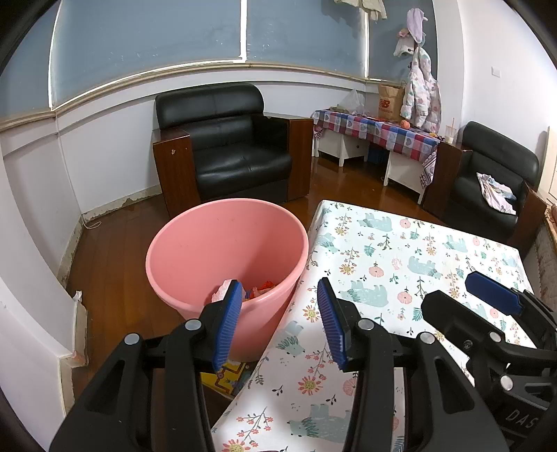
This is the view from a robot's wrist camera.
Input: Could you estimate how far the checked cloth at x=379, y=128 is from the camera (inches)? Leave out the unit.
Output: 57
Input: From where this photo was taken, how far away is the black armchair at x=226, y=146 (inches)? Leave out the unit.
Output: 52
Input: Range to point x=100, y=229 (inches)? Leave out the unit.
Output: 46
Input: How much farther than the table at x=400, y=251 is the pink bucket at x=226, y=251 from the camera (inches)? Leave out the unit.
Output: 3
